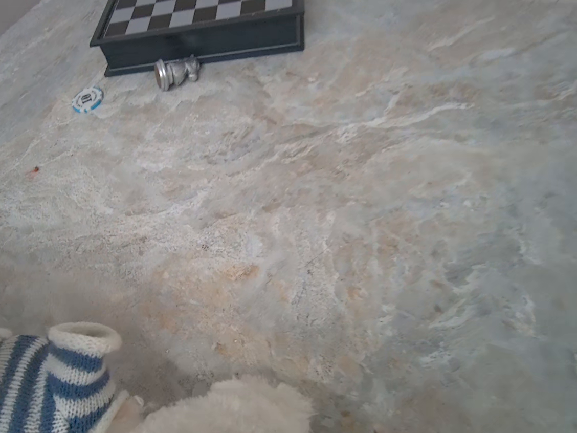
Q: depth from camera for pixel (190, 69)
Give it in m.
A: 0.404 metres
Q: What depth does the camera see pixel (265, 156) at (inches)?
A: 13.4 inches
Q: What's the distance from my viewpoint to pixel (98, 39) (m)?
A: 0.404 metres
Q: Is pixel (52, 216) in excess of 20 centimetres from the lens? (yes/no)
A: Yes
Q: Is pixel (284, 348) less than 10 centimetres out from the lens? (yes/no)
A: No
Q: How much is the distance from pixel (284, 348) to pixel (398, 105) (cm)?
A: 24.4 centimetres
